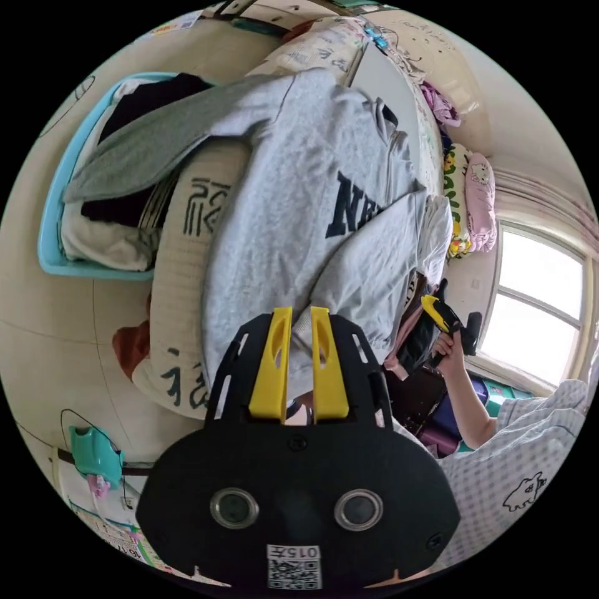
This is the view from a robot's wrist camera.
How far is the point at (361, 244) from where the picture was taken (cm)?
25.2 centimetres, roughly.
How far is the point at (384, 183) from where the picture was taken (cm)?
27.2 centimetres, roughly.
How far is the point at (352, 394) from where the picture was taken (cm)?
6.6 centimetres, roughly.
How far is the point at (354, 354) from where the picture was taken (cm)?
8.4 centimetres, roughly.
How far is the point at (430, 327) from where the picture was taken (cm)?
47.3 centimetres, roughly.
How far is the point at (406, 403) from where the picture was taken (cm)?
92.9 centimetres, roughly.
